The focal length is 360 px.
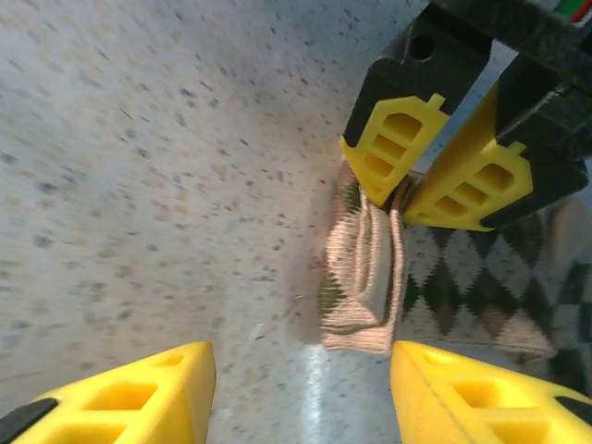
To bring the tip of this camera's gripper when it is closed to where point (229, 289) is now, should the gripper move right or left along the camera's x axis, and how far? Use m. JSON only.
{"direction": "left", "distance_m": 0.026}

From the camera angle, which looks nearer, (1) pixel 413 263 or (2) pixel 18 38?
(2) pixel 18 38

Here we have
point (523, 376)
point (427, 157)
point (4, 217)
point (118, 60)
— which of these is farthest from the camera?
point (427, 157)

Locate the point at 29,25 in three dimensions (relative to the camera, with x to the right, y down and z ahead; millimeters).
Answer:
(-86, -64, 115)

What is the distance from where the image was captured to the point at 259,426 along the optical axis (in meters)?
0.13

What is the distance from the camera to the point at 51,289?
0.350 ft

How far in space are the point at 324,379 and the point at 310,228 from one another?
6.1 cm

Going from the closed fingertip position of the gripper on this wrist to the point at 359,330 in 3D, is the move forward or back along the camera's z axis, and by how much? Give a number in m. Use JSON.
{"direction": "forward", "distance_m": 0.042}

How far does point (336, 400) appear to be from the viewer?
5.65 inches

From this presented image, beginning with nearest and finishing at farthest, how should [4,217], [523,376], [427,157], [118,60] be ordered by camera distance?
[523,376] → [4,217] → [118,60] → [427,157]

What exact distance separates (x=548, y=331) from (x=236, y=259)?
174 mm

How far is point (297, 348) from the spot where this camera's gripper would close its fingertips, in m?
0.05

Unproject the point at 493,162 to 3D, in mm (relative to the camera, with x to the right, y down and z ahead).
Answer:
(55, -18, 101)

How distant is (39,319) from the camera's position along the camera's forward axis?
104mm

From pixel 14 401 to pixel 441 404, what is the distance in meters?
0.11

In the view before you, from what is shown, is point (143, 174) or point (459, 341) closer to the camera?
point (143, 174)

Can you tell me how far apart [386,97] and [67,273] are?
0.11 metres

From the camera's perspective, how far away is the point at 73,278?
11.0 cm

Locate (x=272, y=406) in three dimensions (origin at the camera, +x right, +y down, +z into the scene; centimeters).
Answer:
(-0.9, 6.6, 13.1)

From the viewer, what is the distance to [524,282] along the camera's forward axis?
0.618 ft

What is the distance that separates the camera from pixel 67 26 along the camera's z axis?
12.0 centimetres

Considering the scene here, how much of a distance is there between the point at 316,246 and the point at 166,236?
0.06 metres

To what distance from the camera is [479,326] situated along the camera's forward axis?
0.17 m

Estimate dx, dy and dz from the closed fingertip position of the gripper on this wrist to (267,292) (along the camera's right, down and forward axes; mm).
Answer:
(-13, -9, 45)

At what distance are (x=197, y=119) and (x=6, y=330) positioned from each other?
8.9cm

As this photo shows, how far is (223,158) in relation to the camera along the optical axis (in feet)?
0.45

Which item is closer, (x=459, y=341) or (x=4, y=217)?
(x=4, y=217)
